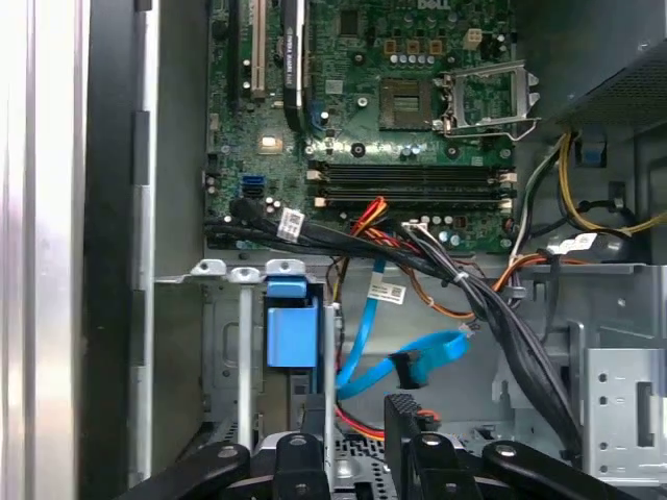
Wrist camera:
What's the depth of the surface at column 138, row 36 in this frame in cm?
Answer:
~17.4 centimetres.
Determine the distance from the surface at column 219, row 461 to the green motherboard at column 417, row 126. In cm, please.
Answer:
~29.2 centimetres.
Camera distance of the green motherboard at column 417, row 126 in cm?
Answer:
~32.9 centimetres.
Is the surface at column 277, row 271 more than 40 centimetres from where the picture was taken? (Y/N)
Answer:
N.
Compute the norm of the vector from the surface at column 665, row 98 to the surface at column 277, row 271. In cm, please.
Answer:
~26.6 centimetres.
How far is it from the surface at column 464, row 157 over to the surface at column 514, row 81 in cm?
Answer:
~6.7 centimetres.
distance from camera to the surface at column 607, row 194 in cm?
Answer:
~34.3 centimetres.
